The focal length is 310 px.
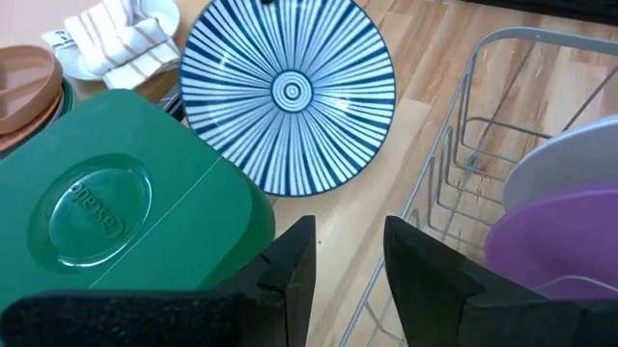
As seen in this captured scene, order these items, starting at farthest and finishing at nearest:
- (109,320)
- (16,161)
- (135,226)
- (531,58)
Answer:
(531,58), (16,161), (135,226), (109,320)

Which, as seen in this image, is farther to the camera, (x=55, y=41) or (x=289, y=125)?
(x=55, y=41)

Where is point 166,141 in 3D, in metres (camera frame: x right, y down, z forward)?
(-0.086, -0.021, 0.184)

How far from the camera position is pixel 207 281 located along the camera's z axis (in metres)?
0.14

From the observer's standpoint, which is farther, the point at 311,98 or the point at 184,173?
the point at 311,98

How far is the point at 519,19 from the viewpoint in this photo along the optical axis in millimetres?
474

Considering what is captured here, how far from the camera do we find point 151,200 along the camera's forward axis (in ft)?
0.54

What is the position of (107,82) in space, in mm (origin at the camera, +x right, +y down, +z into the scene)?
(-323, -149, 489)

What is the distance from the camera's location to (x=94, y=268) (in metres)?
0.15

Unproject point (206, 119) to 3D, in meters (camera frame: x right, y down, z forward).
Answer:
(-0.102, -0.056, 0.302)

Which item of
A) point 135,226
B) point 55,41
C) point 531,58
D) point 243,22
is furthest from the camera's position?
point 55,41

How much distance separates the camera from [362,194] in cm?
36.3

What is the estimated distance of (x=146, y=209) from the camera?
6.39 inches

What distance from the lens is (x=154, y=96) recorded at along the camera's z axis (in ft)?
1.63

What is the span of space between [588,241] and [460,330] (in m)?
0.20

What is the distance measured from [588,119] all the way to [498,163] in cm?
12.9

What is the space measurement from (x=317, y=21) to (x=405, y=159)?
0.18 meters

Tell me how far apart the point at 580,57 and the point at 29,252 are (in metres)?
0.61

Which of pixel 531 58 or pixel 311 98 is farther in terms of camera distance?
pixel 531 58

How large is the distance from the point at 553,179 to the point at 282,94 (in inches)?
9.43

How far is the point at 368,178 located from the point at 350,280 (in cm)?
12.0

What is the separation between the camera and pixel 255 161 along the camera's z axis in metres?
0.31

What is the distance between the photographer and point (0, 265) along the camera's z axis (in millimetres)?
154
